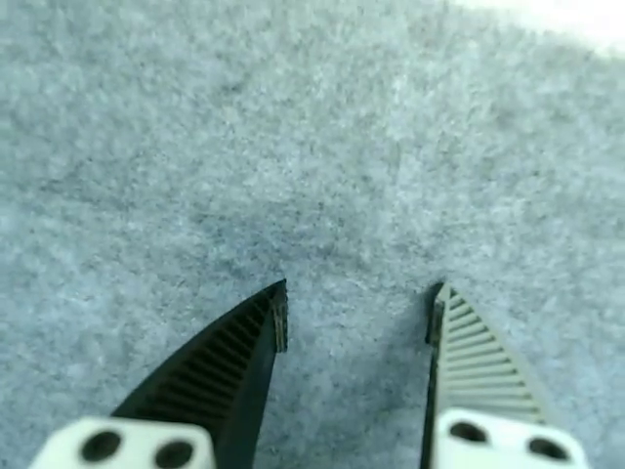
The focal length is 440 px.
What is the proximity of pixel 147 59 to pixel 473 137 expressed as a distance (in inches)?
3.01

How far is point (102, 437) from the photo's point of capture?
0.240ft

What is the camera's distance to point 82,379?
0.128m

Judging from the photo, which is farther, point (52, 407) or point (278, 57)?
point (52, 407)

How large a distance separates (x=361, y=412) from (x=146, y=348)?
6.4 cm

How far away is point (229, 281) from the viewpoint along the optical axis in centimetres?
11.7

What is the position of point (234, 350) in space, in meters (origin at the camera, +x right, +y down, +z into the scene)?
(-0.017, 0.026, 0.099)

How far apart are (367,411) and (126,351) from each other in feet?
0.234

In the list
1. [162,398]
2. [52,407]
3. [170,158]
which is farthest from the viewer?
[52,407]

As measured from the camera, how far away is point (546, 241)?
0.366ft

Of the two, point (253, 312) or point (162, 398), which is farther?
point (253, 312)

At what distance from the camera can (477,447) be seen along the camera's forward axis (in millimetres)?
71

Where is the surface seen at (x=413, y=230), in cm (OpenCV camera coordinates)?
(2.6, -0.1, 11.1)

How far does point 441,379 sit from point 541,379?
5.7 centimetres

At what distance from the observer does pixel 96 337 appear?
0.123 meters

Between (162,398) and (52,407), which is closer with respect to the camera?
(162,398)

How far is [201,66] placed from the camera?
0.100 metres

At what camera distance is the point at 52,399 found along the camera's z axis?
0.130 meters

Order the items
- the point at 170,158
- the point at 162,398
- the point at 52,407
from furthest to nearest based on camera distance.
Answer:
the point at 52,407, the point at 170,158, the point at 162,398

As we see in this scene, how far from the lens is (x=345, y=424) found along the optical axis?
0.132 m

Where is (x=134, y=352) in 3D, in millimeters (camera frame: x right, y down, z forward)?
(-50, 33, 124)

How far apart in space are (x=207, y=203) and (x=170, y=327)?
37 millimetres

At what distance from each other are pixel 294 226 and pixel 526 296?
6.4 cm
